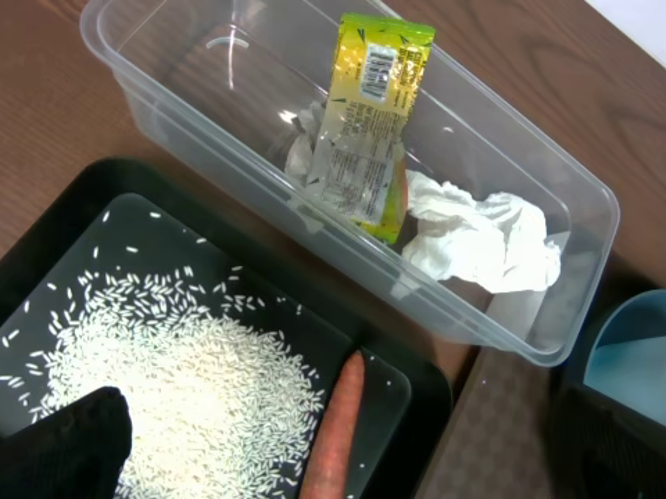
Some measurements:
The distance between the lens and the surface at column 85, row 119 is 30 cm.
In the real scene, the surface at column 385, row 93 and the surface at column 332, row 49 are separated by 8 cm, point to point.
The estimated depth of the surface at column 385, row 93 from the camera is 27 cm.
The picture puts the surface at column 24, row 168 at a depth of 28 cm.
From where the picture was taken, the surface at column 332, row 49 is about 32 cm away.
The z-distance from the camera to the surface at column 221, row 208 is 31 cm.
